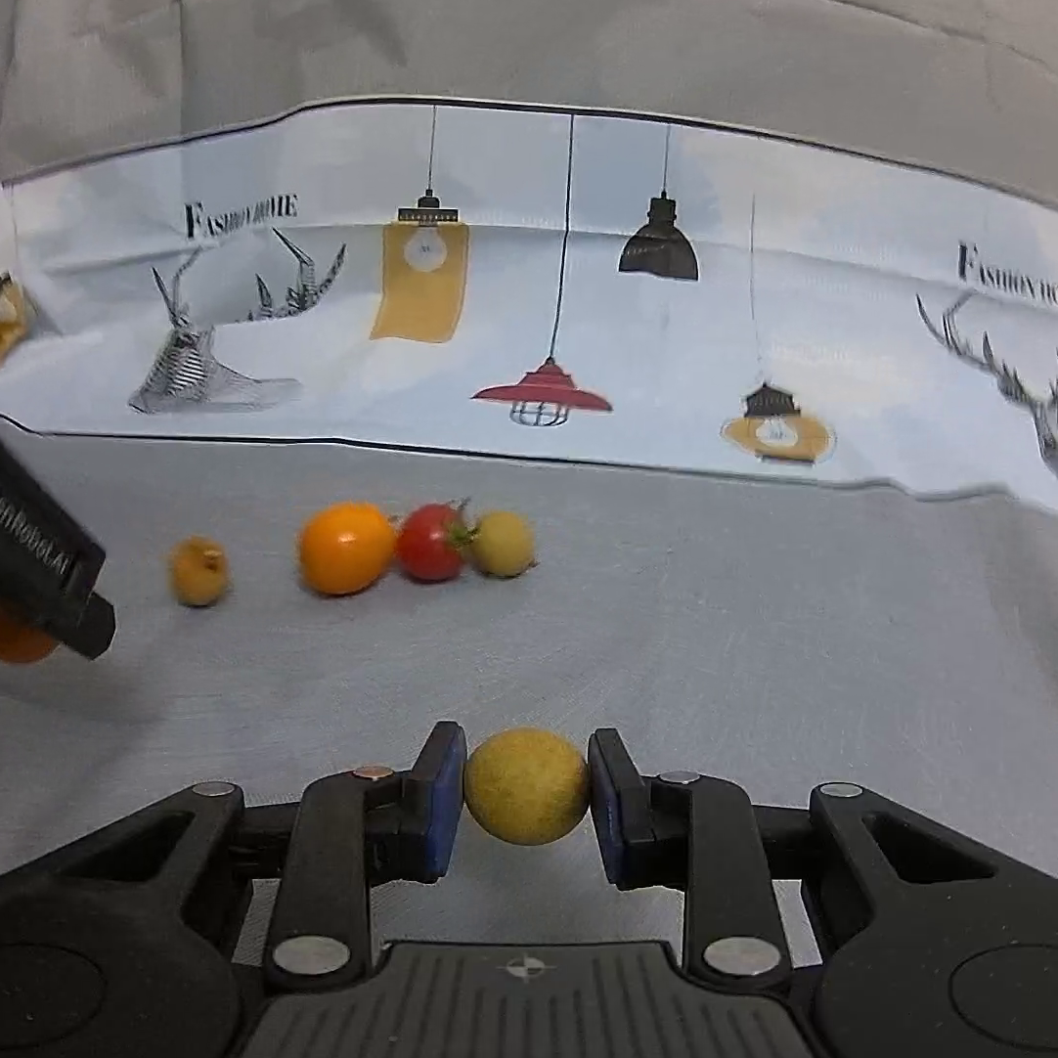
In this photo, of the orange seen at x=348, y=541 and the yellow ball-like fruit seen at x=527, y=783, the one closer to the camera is the yellow ball-like fruit.
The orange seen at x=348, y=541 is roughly 0.039 m across.
